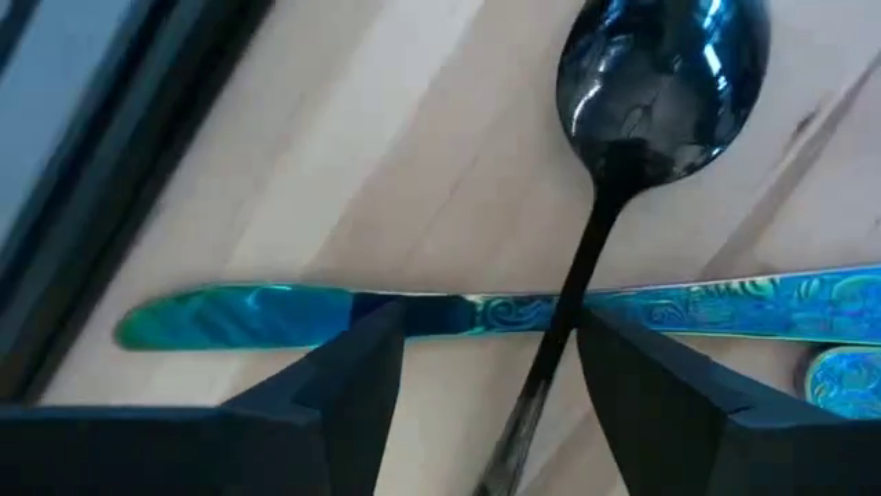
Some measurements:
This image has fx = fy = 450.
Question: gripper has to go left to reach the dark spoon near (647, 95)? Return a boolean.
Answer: false

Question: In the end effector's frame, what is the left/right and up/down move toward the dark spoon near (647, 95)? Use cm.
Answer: 3.9 cm right / 5.4 cm up

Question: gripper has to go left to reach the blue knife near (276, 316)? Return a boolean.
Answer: true

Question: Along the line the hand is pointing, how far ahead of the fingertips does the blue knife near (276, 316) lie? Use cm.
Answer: 2.2 cm

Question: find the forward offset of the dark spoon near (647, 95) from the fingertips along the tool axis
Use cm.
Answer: 1.7 cm

